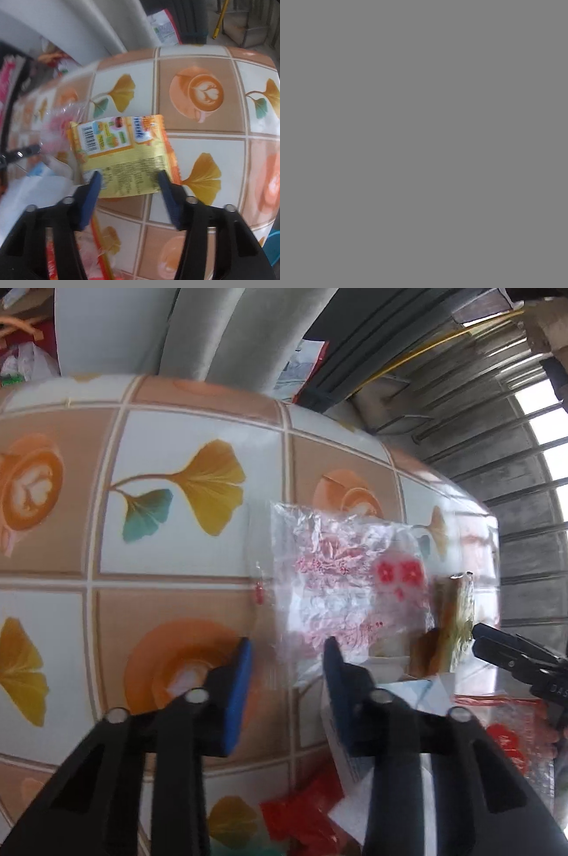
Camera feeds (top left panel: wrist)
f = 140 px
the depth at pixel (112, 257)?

5.8 inches, roughly.

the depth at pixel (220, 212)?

2.6 inches, roughly.

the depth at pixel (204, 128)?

5.6 inches, roughly.

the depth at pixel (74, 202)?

2.8 inches, roughly.

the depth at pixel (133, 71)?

7.6 inches, roughly.

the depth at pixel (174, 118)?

6.2 inches, roughly.

